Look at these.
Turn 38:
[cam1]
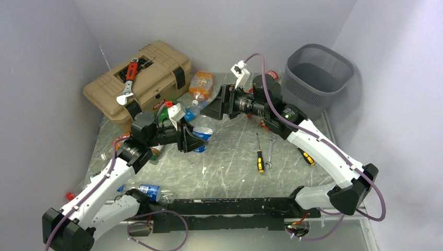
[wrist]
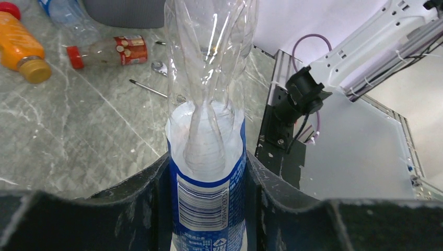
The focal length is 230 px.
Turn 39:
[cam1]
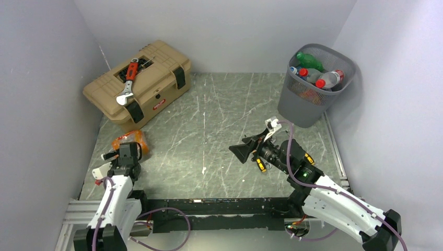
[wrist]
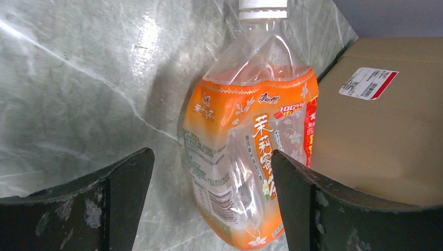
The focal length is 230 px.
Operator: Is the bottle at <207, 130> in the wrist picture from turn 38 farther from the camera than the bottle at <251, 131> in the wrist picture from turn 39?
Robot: no
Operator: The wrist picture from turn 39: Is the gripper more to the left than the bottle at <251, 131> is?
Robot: yes
